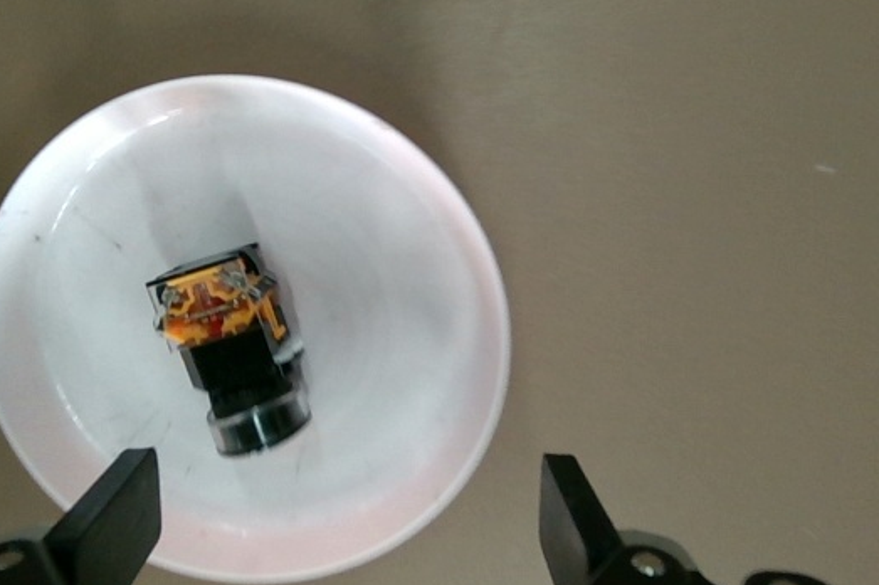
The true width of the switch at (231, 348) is 0.038 m.
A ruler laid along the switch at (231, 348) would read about 0.065 m.
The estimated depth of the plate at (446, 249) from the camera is 0.226 m.
